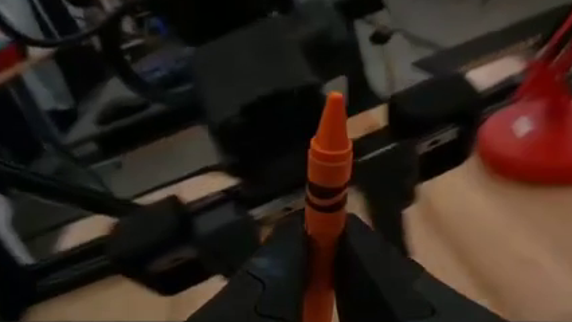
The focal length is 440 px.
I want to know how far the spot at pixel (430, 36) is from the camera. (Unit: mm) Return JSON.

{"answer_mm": 3326}

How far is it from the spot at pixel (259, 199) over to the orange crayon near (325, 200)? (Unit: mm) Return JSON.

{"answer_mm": 127}

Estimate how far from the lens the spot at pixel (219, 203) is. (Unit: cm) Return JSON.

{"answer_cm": 20.4}

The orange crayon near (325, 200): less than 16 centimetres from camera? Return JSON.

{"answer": true}

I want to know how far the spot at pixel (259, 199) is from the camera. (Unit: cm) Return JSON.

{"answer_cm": 21.3}

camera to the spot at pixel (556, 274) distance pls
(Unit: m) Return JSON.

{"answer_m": 0.342}

